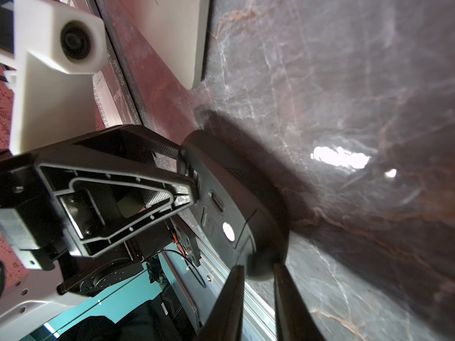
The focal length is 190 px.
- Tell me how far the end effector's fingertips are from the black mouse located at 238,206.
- About 34 mm
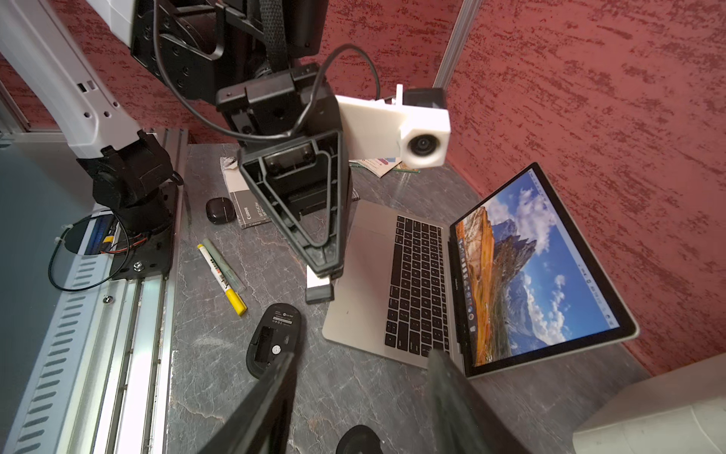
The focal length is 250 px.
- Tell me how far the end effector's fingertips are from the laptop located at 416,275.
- About 395 mm
